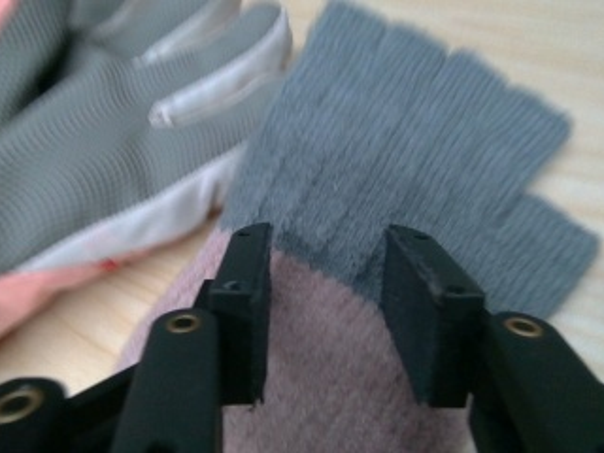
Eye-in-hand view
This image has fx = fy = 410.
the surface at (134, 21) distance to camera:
14.9 centimetres
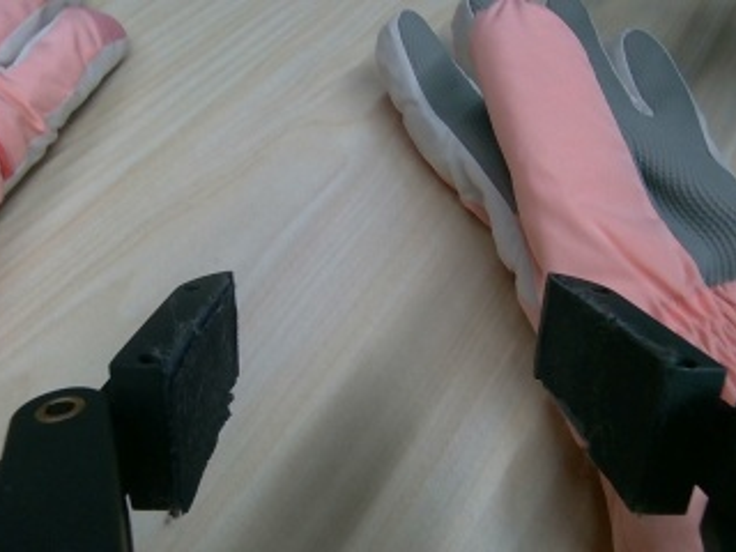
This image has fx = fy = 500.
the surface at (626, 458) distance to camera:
7.5 centimetres
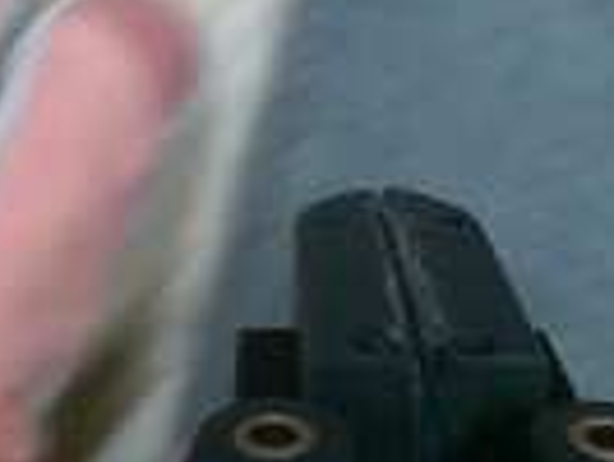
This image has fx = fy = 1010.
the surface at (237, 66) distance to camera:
15.2 centimetres
